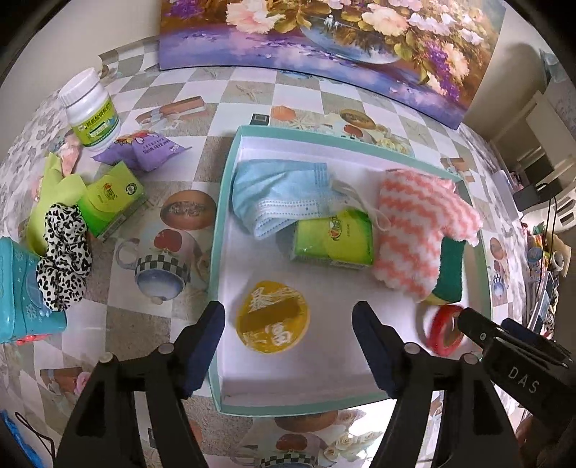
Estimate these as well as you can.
Has the green tissue box at (112, 198) got more than 4 inches of space between it and the camera? yes
How far is the teal-rimmed white box at (225, 180) from me, looking through this camera? [inches] Roughly is fine. Leave out the unit. 6
Where along the depth axis is the red tape roll at (445, 329), counting from the camera? [inches] Roughly is fine. Leave out the unit. 6
Depth reading at the blue face mask at (277, 187)? [inches] Roughly is fine. Leave out the unit. 6
Depth estimate for the yellow round disc at (273, 317), please. [inches] Roughly is fine. Leave out the unit. 6
i need the depth for the purple packet at (144, 148)
[inches] Roughly is fine. Leave out the unit. 6
I'd like the distance from the camera to the pink-and-white zigzag cloth at (414, 230). [inches] Roughly is fine. Leave out the unit. 6
